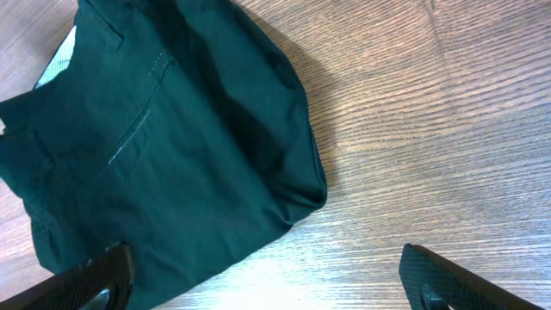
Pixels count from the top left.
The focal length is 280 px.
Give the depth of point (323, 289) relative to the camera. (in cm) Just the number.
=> 21.3
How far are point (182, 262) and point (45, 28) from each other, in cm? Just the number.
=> 29.4
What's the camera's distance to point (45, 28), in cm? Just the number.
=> 30.3
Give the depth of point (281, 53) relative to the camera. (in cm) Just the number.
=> 20.4
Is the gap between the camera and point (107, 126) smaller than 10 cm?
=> No
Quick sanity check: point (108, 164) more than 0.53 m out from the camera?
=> No
